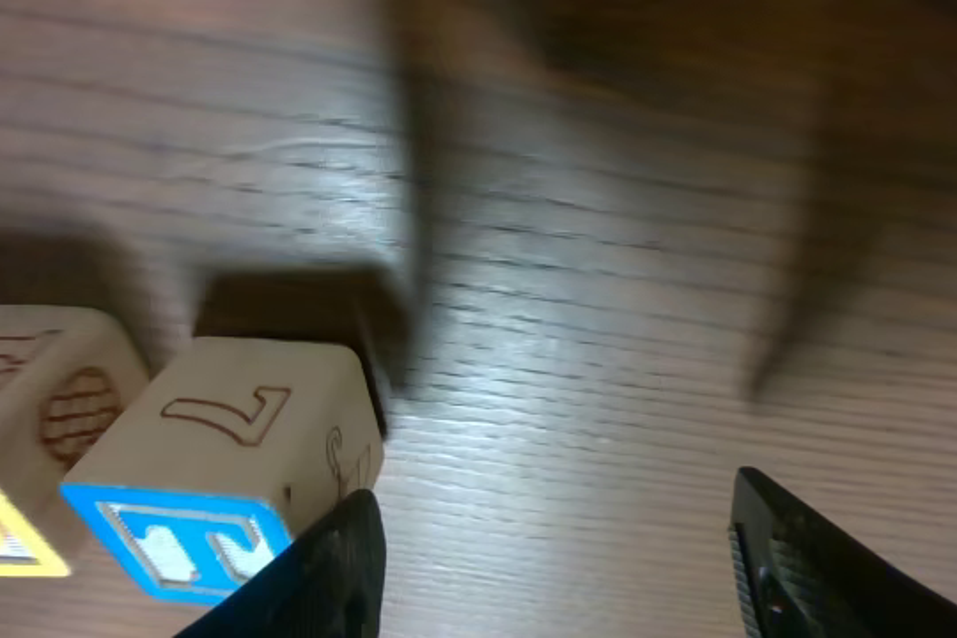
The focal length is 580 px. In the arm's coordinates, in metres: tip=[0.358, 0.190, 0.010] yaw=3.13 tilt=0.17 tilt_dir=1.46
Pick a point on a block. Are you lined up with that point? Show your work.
Block: at (240, 449)
Spot straight below the gripper: (541, 438)
Offset right in the picture ≈ -0.040 m
Offset up in the picture ≈ 0.023 m
Picture right, in the arm's axes = (cos(yaw), sin(yaw)) = (cos(3.13), sin(3.13)) = (-1.000, 0.012)
Picture up, in the arm's axes = (-sin(yaw), cos(yaw)) = (-0.012, -1.000)
Move = offset right × picture right + offset up × picture up = -0.040 × (-1.000, 0.012) + 0.023 × (-0.012, -1.000) = (0.040, -0.023) m
Goal = tip + move = (0.358, 0.190) + (0.040, -0.023) = (0.398, 0.167) m
Distance to move = √(0.040² + (-0.023)²) = 0.046 m
Lined up (within 0.02 m)? 0.046 ≥ 0.02, so no
